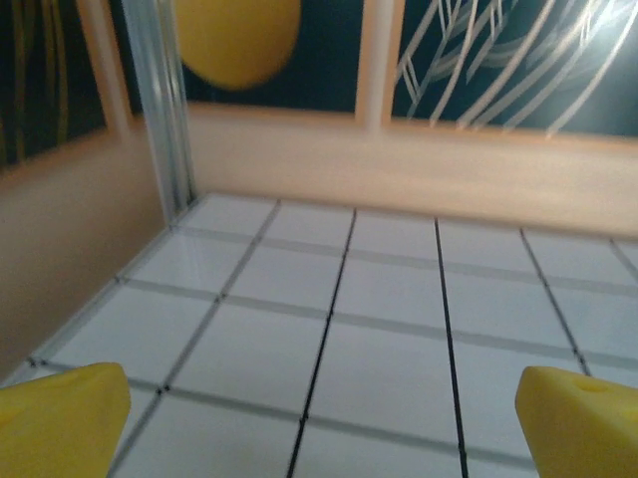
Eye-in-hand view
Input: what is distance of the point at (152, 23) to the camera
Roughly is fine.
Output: 43 cm.
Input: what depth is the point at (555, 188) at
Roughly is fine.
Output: 46 cm.
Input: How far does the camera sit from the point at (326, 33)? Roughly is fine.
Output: 43 cm.
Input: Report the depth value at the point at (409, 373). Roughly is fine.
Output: 29 cm.
